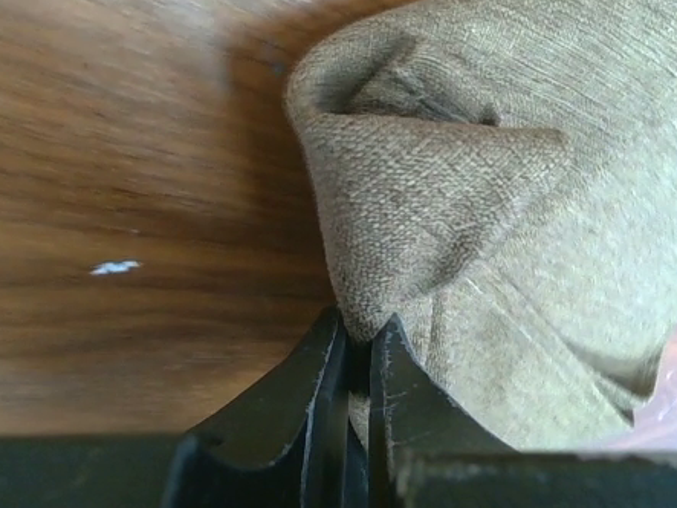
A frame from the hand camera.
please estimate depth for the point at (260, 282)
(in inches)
The point at (260, 282) sits about 6.0 in away.
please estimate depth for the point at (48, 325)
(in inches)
The point at (48, 325) sits about 5.1 in away.
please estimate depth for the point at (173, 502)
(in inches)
The point at (173, 502) sits about 1.3 in away.
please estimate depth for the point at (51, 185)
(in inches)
The point at (51, 185) sits about 4.4 in away.
